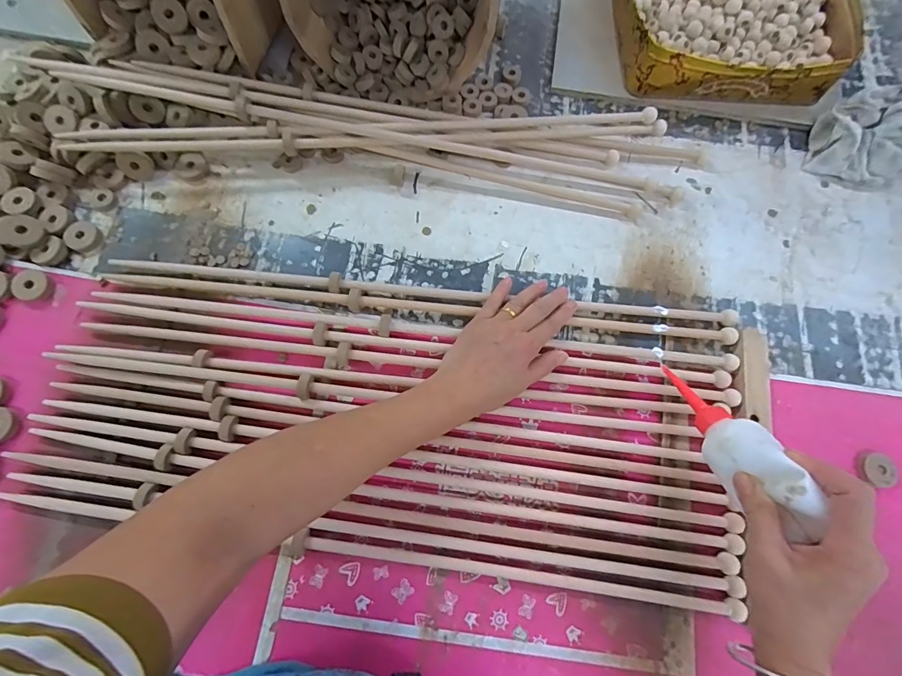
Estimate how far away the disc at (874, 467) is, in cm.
42.7
